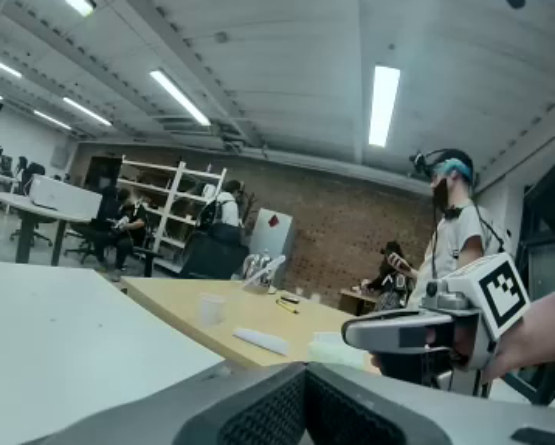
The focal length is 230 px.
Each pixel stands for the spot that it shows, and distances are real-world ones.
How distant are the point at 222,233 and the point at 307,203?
226.0cm

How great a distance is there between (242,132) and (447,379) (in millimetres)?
4067

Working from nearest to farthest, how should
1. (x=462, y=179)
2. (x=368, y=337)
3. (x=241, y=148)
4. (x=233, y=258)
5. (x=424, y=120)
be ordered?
(x=368, y=337)
(x=462, y=179)
(x=233, y=258)
(x=424, y=120)
(x=241, y=148)

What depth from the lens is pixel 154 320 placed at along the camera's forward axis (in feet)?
1.679

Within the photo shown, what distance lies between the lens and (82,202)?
1948 millimetres

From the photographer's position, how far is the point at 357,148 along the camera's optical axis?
308.8cm

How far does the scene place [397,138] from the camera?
112.92 inches

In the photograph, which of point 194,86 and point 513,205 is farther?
point 194,86

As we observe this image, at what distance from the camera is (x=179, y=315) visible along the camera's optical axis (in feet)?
1.960

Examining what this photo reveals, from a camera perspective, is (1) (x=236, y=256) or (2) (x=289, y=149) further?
(2) (x=289, y=149)

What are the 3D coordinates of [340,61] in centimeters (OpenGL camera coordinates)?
(57.6, 159.3, -204.4)

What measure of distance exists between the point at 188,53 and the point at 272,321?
118.67 inches

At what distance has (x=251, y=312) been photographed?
2.756ft

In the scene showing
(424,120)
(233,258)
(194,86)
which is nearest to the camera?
(233,258)

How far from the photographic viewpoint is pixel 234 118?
11.306 feet

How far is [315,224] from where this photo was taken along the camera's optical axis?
12.239 ft

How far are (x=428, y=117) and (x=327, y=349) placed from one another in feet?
9.237

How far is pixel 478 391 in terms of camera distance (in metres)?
0.152

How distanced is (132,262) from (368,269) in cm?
380.2

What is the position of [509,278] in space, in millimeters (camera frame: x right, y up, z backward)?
(223, -48, -160)

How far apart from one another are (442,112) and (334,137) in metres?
1.631

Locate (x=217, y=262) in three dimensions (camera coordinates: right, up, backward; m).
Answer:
(-0.451, -0.297, -1.728)
